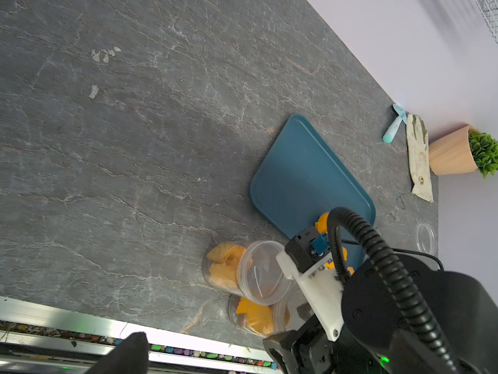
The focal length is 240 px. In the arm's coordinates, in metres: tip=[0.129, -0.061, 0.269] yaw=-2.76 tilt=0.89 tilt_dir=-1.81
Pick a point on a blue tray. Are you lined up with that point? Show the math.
Blue tray: at (302, 182)
Going straight down, the gripper lands at: (141, 292)
Error right in the image ≈ 0.264 m
Error up in the image ≈ 0.173 m
Image right, in the arm's axes = (cos(yaw), sin(yaw)) = (cos(-2.76), sin(-2.76)) = (-0.928, -0.372)
Image up, in the arm's axes = (-sin(yaw), cos(yaw)) = (0.372, -0.928)
Move = error right · image right + error up · image up = 0.264 · (-0.928, -0.372) + 0.173 · (0.372, -0.928) = (-0.181, -0.259) m
New position = tip + move = (0.129, -0.061) + (-0.181, -0.259) = (-0.052, -0.320) m
Length of the move = √((-0.181)² + (-0.259)²) = 0.316 m
Lined up (within 0.02 m)? 0.316 ≥ 0.02, so no
